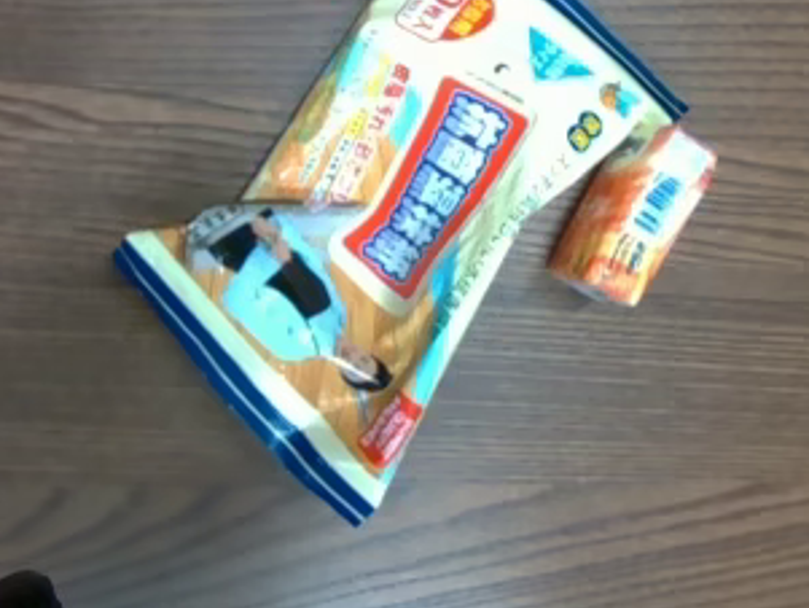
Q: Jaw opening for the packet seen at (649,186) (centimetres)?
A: 4.3 cm
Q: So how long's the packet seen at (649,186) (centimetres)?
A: 7.8 cm
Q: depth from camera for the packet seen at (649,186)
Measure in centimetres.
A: 35.6 cm
